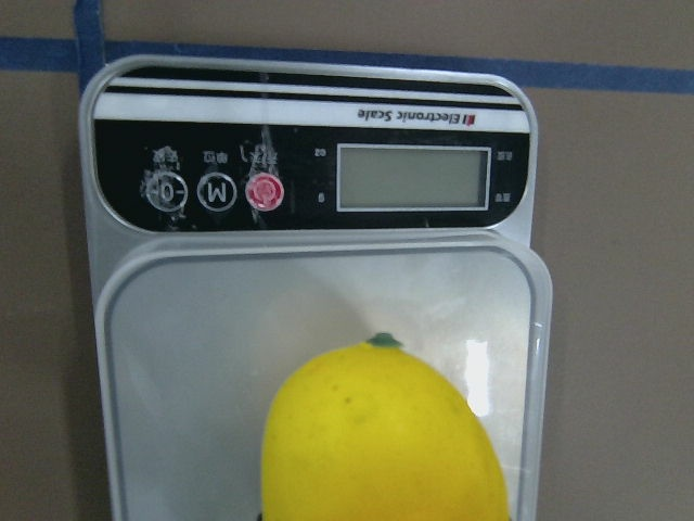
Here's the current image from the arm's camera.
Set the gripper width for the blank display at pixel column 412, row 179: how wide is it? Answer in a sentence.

The blank display at pixel column 412, row 179 measures 2.3 cm across.

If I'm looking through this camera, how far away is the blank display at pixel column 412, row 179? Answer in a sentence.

Looking through the camera, the blank display at pixel column 412, row 179 is about 17.8 cm away.

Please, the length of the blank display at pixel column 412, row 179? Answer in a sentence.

At full length, the blank display at pixel column 412, row 179 measures close to 5.6 cm.

